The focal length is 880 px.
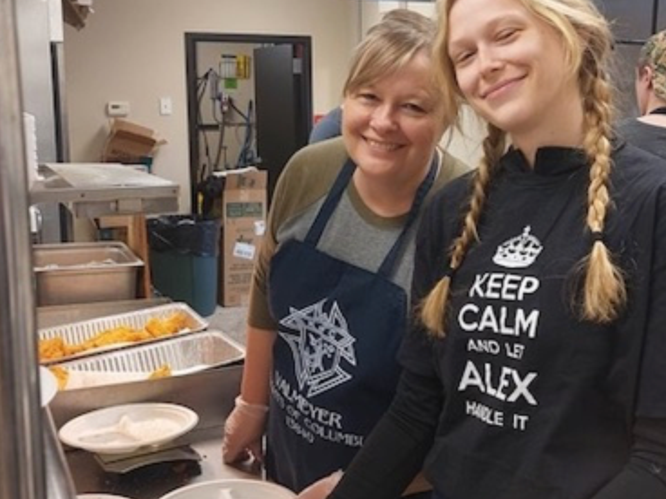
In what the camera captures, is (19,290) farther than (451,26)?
No

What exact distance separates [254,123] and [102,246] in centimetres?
468

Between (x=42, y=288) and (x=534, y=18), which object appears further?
(x=42, y=288)

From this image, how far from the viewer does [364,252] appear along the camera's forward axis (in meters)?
1.60

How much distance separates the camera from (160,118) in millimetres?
6778

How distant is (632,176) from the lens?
113 centimetres

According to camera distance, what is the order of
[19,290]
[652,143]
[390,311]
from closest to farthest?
[19,290] → [390,311] → [652,143]

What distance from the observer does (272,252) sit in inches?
68.8

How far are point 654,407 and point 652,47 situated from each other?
6.31ft

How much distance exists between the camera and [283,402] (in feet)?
5.44

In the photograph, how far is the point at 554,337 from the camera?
1.12m

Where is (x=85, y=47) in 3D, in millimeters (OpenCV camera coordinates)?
(-1814, -1484, 6505)

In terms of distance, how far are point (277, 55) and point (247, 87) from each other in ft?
2.79

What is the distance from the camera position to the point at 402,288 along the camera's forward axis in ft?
5.06

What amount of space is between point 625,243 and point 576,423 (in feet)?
0.78

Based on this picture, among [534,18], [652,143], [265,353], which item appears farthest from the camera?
[652,143]

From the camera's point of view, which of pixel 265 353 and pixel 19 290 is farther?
pixel 265 353

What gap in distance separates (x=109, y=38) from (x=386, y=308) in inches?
219

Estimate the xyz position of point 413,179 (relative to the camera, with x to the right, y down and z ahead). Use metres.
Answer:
(0.15, -0.13, 1.61)

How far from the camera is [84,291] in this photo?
2.92 m

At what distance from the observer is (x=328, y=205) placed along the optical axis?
1679 mm

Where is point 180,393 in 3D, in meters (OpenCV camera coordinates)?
(-0.31, 0.30, 1.82)

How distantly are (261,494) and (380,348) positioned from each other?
31 centimetres
